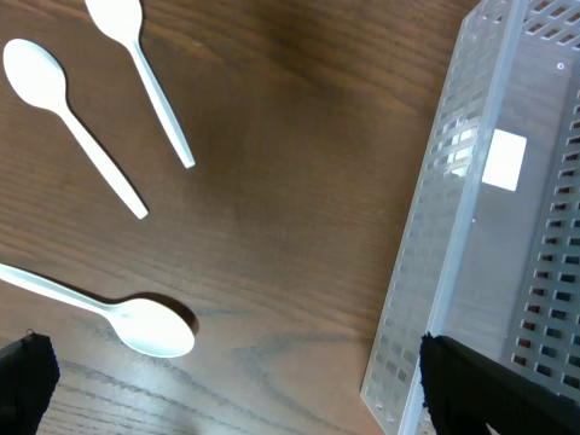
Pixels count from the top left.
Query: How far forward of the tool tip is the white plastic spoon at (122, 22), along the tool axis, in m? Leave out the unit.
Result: 0.260
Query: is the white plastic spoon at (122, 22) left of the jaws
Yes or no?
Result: yes
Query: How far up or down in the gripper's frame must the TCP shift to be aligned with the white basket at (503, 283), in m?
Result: down by 0.111
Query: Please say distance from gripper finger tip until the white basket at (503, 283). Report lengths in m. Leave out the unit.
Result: 0.304
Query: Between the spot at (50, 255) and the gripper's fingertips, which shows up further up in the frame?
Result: the spot at (50, 255)
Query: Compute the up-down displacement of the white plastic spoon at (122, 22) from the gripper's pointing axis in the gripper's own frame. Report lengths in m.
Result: up by 0.075
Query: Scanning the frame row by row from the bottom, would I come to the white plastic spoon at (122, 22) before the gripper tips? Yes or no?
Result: no
